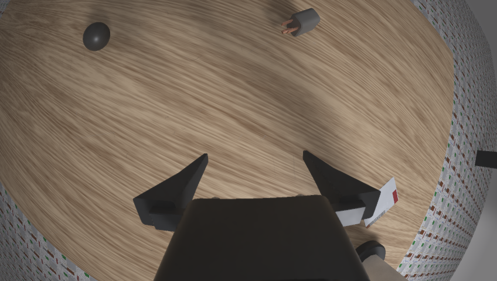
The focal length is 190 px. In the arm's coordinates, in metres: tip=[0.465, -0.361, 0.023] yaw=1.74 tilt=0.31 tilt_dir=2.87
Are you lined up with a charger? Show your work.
Charger: at (302, 22)
Spot straight below the gripper: (246, 148)
Offset right in the image ≈ 0.069 m
Offset up in the image ≈ 0.151 m
Image right, in the arm's axes = (cos(yaw), sin(yaw)) = (cos(1.74), sin(1.74)) = (-0.168, 0.986)
Image up, in the arm's axes = (-sin(yaw), cos(yaw)) = (-0.986, -0.168)
Move = offset right · image right + offset up · image up = 0.069 · (-0.168, 0.986) + 0.151 · (-0.986, -0.168) = (-0.160, 0.043) m
Goal = tip + move = (0.465, -0.361) + (-0.160, 0.043) = (0.305, -0.318) m
Distance to move = √((-0.160)² + 0.043²) = 0.166 m
Lined up (within 0.02 m)? 0.166 ≥ 0.02, so no
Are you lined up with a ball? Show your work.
Ball: at (96, 36)
Spot straight below the gripper: (246, 148)
Offset right in the image ≈ -0.196 m
Offset up in the image ≈ 0.155 m
Image right, in the arm's axes = (cos(yaw), sin(yaw)) = (cos(1.74), sin(1.74)) = (-0.168, 0.986)
Image up, in the arm's axes = (-sin(yaw), cos(yaw)) = (-0.986, -0.168)
Move = offset right · image right + offset up · image up = -0.196 · (-0.168, 0.986) + 0.155 · (-0.986, -0.168) = (-0.120, -0.219) m
Goal = tip + move = (0.465, -0.361) + (-0.120, -0.219) = (0.345, -0.580) m
Distance to move = √((-0.120)² + (-0.219)²) = 0.250 m
Lined up (within 0.02 m)? 0.250 ≥ 0.02, so no
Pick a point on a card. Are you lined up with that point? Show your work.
Card: at (384, 201)
Spot straight below the gripper: (246, 148)
Offset right in the image ≈ 0.232 m
Offset up in the image ≈ -0.104 m
Image right, in the arm's axes = (cos(yaw), sin(yaw)) = (cos(1.74), sin(1.74)) = (-0.168, 0.986)
Image up, in the arm's axes = (-sin(yaw), cos(yaw)) = (-0.986, -0.168)
Move = offset right · image right + offset up · image up = 0.232 · (-0.168, 0.986) + (-0.104) · (-0.986, -0.168) = (0.064, 0.246) m
Goal = tip + move = (0.465, -0.361) + (0.064, 0.246) = (0.529, -0.115) m
Distance to move = √(0.064² + 0.246²) = 0.254 m
Lined up (within 0.02 m)? 0.254 ≥ 0.02, so no
